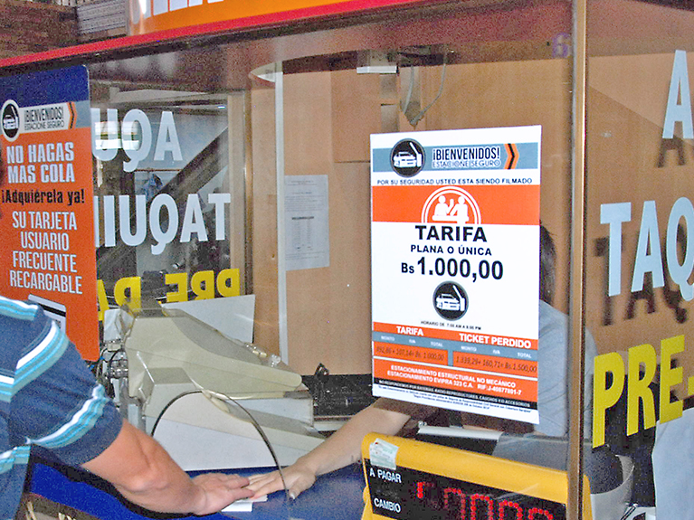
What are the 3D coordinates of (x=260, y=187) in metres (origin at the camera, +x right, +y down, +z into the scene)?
(-0.34, -0.28, 3.44)

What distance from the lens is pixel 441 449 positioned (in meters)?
1.73

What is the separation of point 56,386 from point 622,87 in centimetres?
124

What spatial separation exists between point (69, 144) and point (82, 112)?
0.11 metres

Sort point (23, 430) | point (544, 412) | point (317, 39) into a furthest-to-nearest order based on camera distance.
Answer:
1. point (317, 39)
2. point (544, 412)
3. point (23, 430)

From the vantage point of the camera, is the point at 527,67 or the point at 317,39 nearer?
the point at 317,39

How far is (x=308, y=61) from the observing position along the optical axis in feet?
9.89

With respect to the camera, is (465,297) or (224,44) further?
(224,44)

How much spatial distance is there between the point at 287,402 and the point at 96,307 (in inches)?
29.6

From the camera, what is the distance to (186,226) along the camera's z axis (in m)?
3.13

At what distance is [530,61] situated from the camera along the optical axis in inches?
114

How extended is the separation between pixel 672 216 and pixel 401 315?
1.80ft

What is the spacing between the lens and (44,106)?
106 inches

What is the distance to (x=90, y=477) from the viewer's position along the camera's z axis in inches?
85.7

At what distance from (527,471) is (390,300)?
1.45 feet

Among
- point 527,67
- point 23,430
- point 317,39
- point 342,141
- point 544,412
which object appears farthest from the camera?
point 342,141

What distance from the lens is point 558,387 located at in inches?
64.7

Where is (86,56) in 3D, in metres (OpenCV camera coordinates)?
(-0.71, -0.56, 2.42)

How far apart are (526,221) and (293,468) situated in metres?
0.87

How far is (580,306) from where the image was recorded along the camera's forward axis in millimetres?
1411

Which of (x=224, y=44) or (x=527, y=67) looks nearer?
(x=224, y=44)

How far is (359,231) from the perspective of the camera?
3.64 m

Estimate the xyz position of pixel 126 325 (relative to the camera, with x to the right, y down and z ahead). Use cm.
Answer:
(-62, 18, 248)
